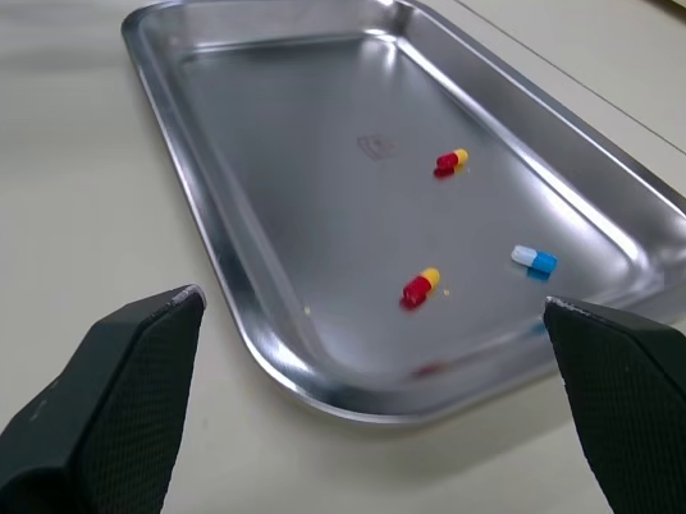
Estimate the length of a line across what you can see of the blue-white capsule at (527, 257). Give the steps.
Physical size ≈ 1.9 cm
Endpoints: (512, 252), (554, 266)
Apparent size = √((554 − 512)² + (266 − 252)²) = 44 px
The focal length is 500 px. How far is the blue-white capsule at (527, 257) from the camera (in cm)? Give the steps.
Distance = focal length × physical size / apparent size = 500 × 1.9 / 44 = 21.6 cm
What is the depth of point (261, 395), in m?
0.161
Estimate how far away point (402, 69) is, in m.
0.336
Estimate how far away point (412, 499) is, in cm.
14.1
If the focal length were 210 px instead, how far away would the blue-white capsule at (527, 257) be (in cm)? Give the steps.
Distance = focal length × physical size / apparent size = 210 × 1.9 / 44 = 9.1 cm
